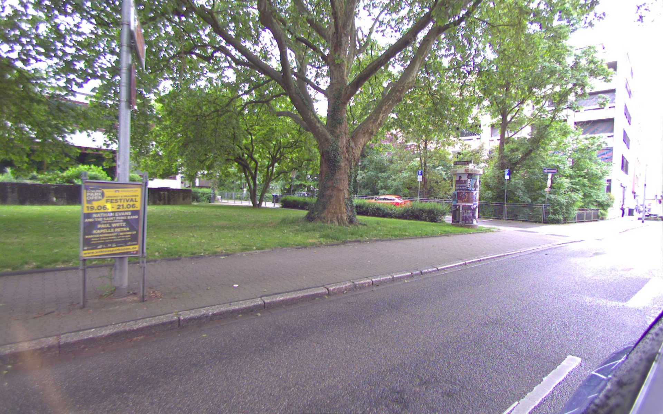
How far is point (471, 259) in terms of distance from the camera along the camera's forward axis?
8666mm

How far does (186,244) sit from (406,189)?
30.3 metres

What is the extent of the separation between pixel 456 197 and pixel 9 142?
19.9 metres

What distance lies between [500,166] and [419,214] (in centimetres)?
901

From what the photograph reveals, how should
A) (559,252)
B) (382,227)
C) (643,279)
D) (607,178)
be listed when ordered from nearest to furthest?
(643,279) → (559,252) → (382,227) → (607,178)

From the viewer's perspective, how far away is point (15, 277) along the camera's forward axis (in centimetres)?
524

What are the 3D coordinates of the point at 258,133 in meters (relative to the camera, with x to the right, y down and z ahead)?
(-4.97, -4.88, 24.99)

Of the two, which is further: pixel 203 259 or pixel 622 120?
pixel 622 120

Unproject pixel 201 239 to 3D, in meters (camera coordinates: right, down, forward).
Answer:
(-3.09, 0.88, 8.44)

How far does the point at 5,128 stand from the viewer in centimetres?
1419

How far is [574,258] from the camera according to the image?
31.0ft

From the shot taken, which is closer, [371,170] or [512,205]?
[512,205]

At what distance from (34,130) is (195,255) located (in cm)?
1255

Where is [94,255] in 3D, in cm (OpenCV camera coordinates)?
(-286, 61, 421)

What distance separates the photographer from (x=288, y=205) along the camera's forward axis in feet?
98.7

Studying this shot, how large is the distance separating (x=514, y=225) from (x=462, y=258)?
518 inches

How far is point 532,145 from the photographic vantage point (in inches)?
936

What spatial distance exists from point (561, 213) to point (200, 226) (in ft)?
72.7

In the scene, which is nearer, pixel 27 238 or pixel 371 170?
pixel 27 238

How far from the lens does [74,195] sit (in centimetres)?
2150

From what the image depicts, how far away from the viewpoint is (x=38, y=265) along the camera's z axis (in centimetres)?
576

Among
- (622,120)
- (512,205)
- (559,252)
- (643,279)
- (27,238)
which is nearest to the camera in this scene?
(643,279)

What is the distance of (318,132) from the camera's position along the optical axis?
11671 mm
